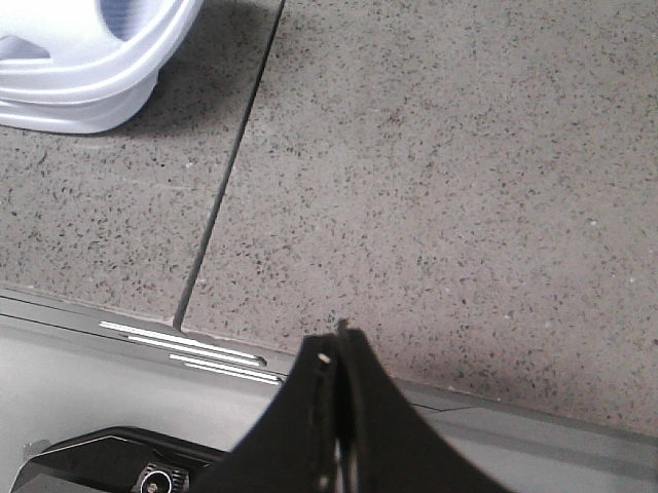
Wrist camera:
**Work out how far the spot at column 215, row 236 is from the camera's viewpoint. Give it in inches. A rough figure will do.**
about 11in

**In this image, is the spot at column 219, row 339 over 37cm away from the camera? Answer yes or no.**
no

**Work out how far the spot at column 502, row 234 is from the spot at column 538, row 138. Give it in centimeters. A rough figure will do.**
about 7cm

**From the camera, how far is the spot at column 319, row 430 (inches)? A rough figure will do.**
about 3in

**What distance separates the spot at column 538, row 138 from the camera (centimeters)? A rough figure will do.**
about 29cm

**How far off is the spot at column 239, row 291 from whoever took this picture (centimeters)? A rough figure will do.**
about 26cm

